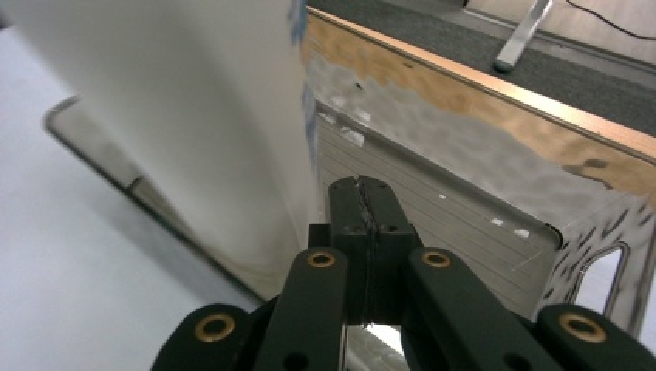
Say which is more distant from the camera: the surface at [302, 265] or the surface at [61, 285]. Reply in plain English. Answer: Looks like the surface at [61, 285].
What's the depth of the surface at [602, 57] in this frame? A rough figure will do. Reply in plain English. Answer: 124 cm.
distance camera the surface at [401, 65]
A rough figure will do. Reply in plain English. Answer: Roughly 20 cm from the viewpoint.
